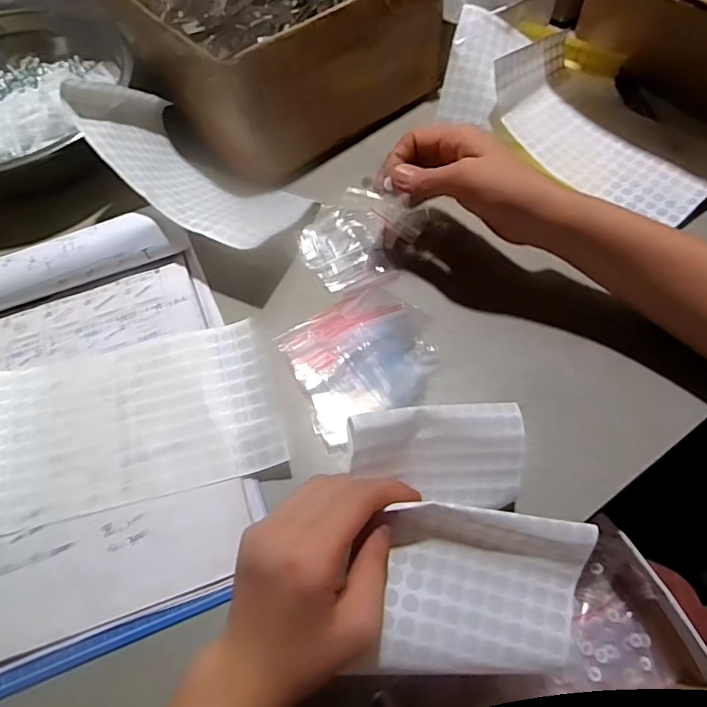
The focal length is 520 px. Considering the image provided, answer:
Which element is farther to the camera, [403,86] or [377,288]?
[403,86]

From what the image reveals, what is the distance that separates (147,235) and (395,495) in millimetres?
302

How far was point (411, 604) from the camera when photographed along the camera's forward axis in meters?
0.295

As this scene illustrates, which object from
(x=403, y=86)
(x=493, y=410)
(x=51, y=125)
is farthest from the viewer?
(x=403, y=86)

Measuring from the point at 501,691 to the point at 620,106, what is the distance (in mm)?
565

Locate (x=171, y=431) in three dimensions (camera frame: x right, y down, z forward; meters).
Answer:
(-0.135, 0.057, 0.383)

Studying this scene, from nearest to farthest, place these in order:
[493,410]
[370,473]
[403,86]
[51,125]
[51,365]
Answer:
[370,473] < [493,410] < [51,365] < [51,125] < [403,86]

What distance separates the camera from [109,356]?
0.408m

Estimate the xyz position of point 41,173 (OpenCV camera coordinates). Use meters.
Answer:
(-0.327, -0.188, 0.543)

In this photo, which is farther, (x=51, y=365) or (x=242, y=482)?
(x=51, y=365)

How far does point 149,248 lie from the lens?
435 mm

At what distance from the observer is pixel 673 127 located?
0.516 meters

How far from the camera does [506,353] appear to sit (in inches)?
16.27

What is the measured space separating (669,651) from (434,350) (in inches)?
12.21

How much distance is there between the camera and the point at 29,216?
22.00 inches

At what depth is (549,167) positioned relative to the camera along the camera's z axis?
19.88 inches

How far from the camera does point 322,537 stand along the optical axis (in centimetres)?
25.4

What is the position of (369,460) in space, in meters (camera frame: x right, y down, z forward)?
(0.009, 0.061, 0.293)

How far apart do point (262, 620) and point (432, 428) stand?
13.7 cm

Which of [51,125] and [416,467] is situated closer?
[416,467]

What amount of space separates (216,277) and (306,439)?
17.2 cm

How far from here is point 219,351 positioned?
1.336 ft

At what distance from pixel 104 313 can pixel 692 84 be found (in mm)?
625
